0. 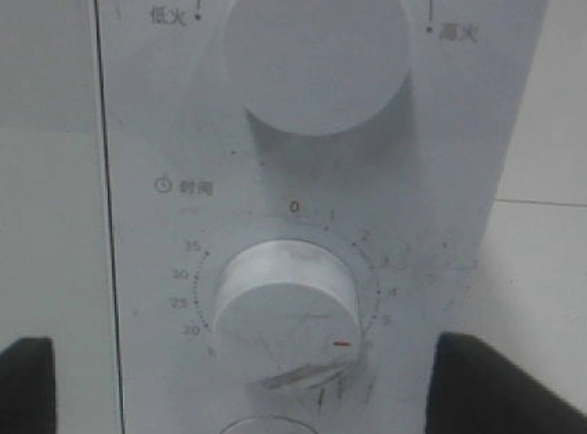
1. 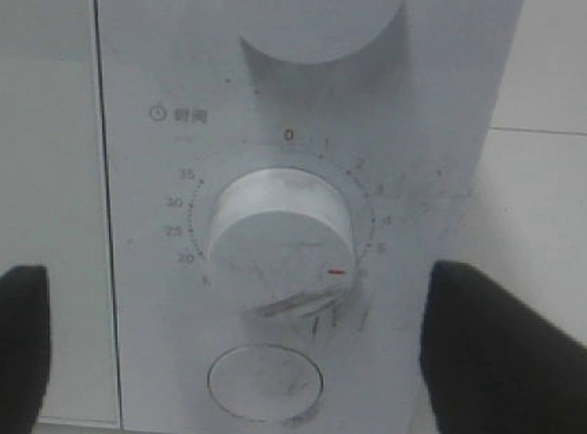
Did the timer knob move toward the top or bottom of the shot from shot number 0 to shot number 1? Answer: top
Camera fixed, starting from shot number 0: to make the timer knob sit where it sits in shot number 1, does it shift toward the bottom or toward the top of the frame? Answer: toward the top
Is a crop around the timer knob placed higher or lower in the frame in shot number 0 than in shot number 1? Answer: lower
